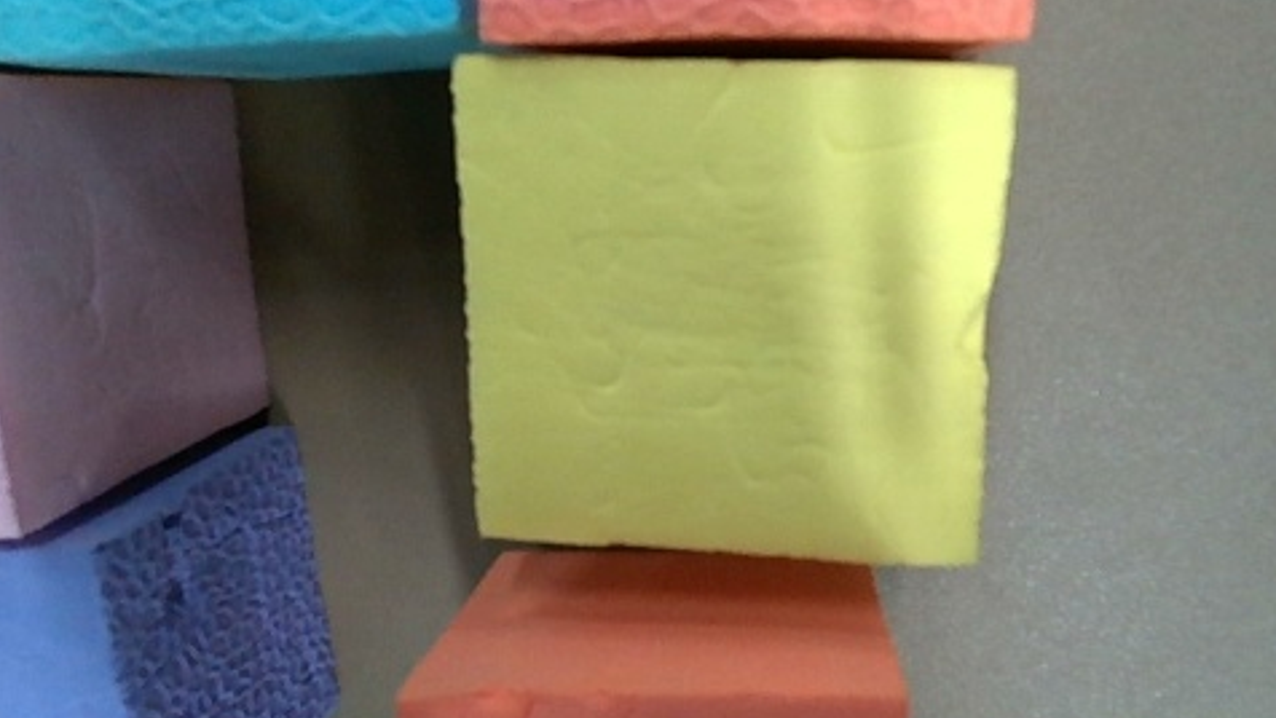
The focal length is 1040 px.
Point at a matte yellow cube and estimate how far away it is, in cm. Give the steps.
Location: (730, 261)
Opposite edges: (467, 301), (984, 314)
Apparent size = √((984 - 467)² + (314 - 301)²) = 517 px
Real size ≈ 5.9 cm
Distance = focal length · real size / apparent size = 1040 · 5.9 / 517 = 11.9 cm
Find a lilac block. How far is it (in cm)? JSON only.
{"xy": [62, 304], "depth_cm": 14.1}
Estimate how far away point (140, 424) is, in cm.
15.9
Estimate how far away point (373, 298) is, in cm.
18.5
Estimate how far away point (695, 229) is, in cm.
11.6
